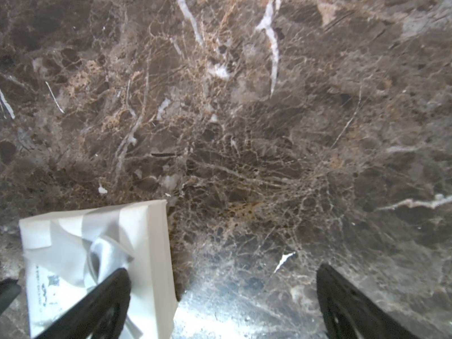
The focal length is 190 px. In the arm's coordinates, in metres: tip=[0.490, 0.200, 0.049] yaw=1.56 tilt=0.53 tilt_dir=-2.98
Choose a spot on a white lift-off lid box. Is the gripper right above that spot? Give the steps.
White lift-off lid box: at (58, 236)
Where the gripper would land: (229, 251)
Gap right in the picture ≈ -0.087 m
Gap up in the picture ≈ 0.017 m
Picture right, in the arm's axes = (cos(yaw), sin(yaw)) = (cos(1.56), sin(1.56)) = (0.011, 1.000)
Picture up, in the arm's axes = (-sin(yaw), cos(yaw)) = (-1.000, 0.011)
Move = gap right * picture right + gap up * picture up = -0.087 * (0.011, 1.000) + 0.017 * (-1.000, 0.011) = (-0.018, -0.087) m
Goal = tip + move = (0.490, 0.200) + (-0.018, -0.087) = (0.472, 0.113) m
Length of the move = sqrt((-0.018)^2 + (-0.087)^2) = 0.089 m
Lined up (within 0.02 m)? 0.089 >= 0.02, so no
